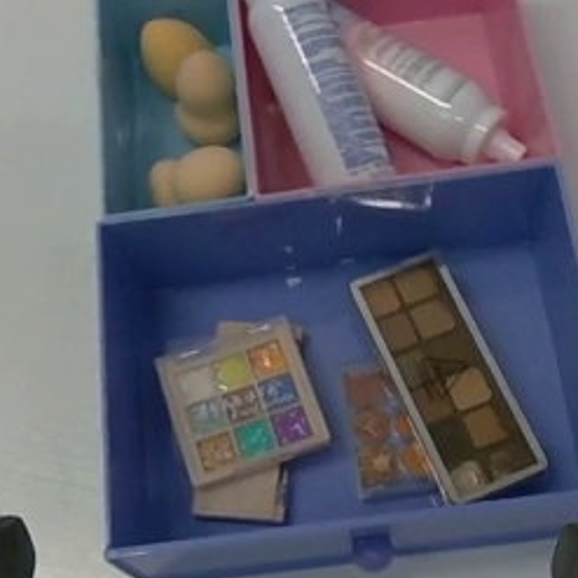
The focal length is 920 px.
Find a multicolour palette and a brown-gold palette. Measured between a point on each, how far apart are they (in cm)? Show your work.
Multicolour palette: pixel (242, 403), depth ≈ 46.1 cm
Brown-gold palette: pixel (480, 445), depth ≈ 44.2 cm
Gap in the image plane ≈ 11.8 cm
Depth gap = 46.1 - 44.2 = 1.9 cm
Straight-line distance = √(gap in the image plane² + depth gap²) = √(11.8² + 1.9²) = 12.0 cm
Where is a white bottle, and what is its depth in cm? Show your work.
Position in the image: (424, 99)
Edges: (398, 133), (438, 61)
Span in pixels = √((438 - 398)² + (133 - 61)²) = 82 px
Physical span ≈ 4.2 cm
Distance = focal length · physical span / span in pixels = 920 · 4.2 / 82 = 47.1 cm
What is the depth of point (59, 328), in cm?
50.5
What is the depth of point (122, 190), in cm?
48.7
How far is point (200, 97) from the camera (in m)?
0.50
